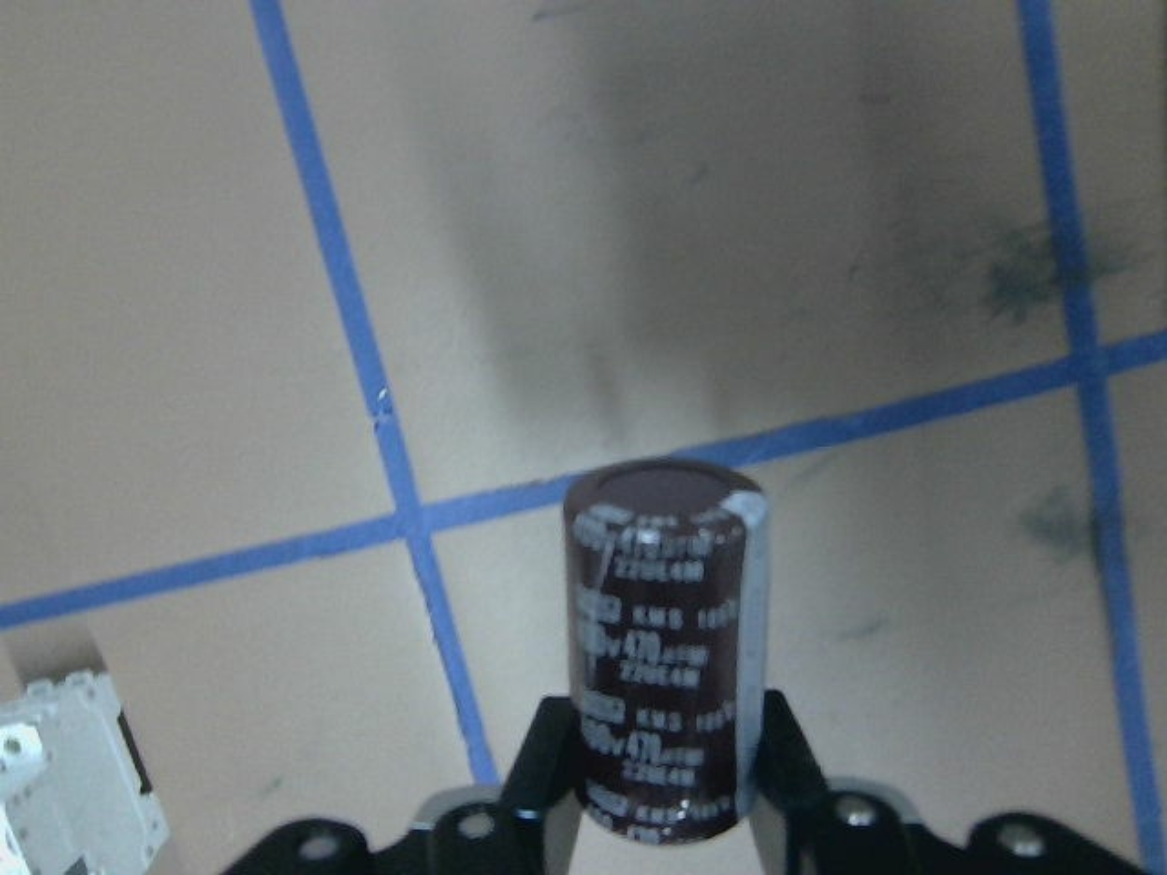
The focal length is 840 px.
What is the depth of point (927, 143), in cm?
27.7
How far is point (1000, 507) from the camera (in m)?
0.299
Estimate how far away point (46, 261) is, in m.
0.302
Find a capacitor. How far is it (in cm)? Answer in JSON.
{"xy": [662, 533], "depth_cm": 11.8}
